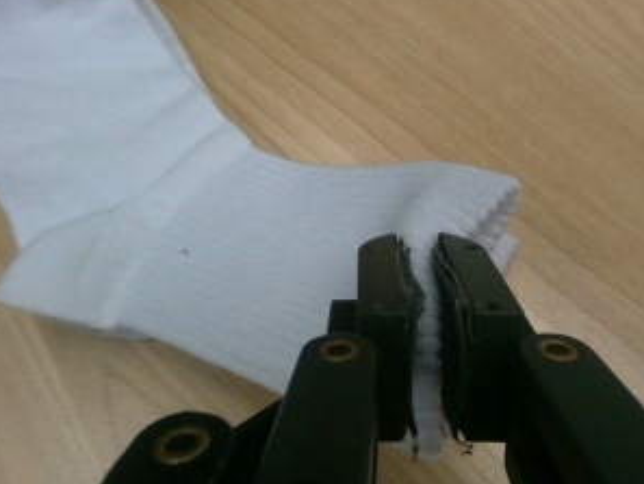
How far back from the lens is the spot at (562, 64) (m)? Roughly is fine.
About 0.17 m

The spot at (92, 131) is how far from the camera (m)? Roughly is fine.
About 0.20 m

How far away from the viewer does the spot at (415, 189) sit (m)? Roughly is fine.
About 0.14 m

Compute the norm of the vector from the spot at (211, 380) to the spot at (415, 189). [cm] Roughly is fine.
About 9 cm

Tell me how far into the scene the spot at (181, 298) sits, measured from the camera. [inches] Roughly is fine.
About 5 in

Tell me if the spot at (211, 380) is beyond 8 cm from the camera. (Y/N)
Y

